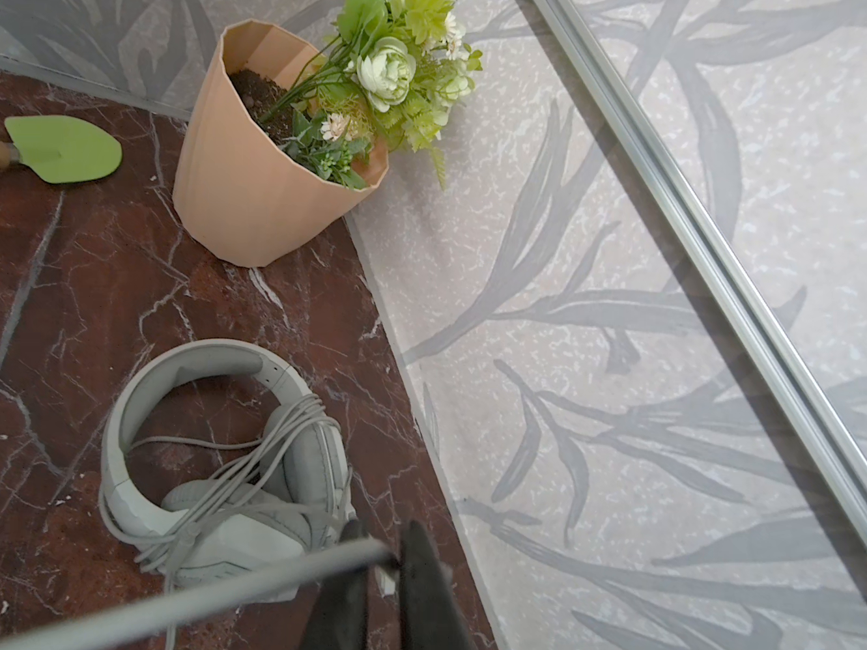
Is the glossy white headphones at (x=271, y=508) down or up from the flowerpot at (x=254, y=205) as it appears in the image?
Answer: down
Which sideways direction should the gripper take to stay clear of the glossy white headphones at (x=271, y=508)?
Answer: right
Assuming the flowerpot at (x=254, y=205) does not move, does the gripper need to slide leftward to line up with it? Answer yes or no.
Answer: Yes.
